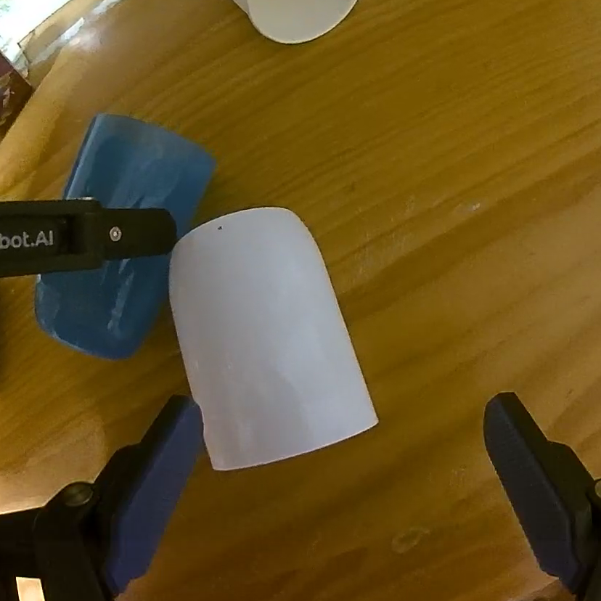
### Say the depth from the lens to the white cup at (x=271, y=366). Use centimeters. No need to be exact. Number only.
14

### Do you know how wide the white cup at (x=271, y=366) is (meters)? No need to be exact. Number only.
0.06

